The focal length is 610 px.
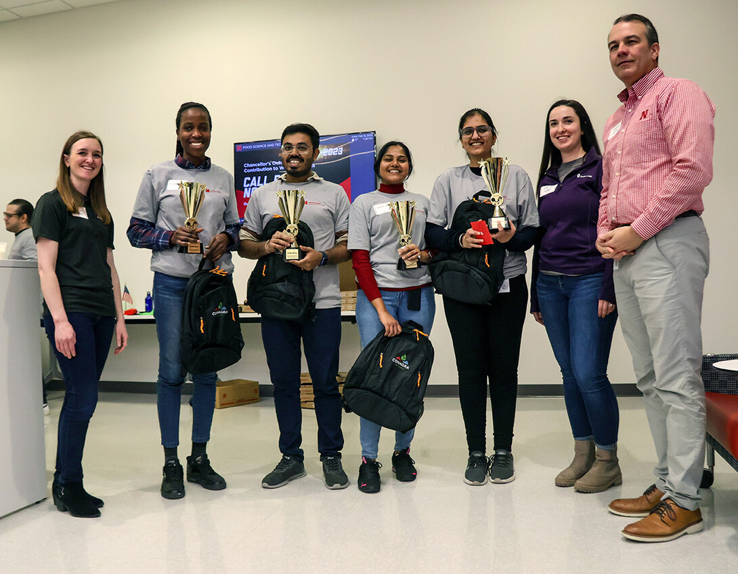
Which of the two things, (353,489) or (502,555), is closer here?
(502,555)

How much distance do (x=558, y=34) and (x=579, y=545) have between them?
4246 mm

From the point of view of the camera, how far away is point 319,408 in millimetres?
2818

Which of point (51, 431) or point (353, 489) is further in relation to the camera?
point (51, 431)

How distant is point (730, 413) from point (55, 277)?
2533 mm

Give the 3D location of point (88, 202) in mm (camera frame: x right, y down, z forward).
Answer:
(-1198, -360, 2607)

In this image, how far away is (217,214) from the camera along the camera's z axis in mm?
2836

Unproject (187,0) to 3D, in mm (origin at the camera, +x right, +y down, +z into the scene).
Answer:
(-1699, -2680, 5707)

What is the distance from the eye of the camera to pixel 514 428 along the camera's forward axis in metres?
3.92

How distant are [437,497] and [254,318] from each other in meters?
2.70

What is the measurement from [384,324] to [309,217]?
604mm

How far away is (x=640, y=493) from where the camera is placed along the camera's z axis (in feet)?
8.36

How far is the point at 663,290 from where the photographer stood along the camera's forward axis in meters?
2.00

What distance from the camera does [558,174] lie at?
2691 mm

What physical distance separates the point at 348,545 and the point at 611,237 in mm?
1405

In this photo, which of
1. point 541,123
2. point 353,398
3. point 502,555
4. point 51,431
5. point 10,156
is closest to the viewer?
point 502,555

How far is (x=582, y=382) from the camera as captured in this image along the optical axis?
8.33ft

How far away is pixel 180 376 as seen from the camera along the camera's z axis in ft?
8.93

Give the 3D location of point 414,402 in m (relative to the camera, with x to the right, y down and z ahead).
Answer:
(0.19, 0.47, 2.48)

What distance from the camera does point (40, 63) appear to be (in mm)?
6039

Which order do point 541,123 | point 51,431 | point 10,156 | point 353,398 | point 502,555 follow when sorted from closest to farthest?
point 502,555 → point 353,398 → point 51,431 → point 541,123 → point 10,156

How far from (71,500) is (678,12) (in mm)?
5315

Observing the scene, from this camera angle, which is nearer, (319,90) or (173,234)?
(173,234)
